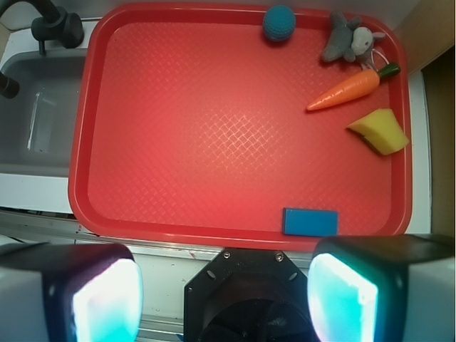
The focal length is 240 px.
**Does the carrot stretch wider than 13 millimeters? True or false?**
true

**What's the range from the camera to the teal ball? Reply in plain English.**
In this image, the depth of the teal ball is roughly 264 millimeters.

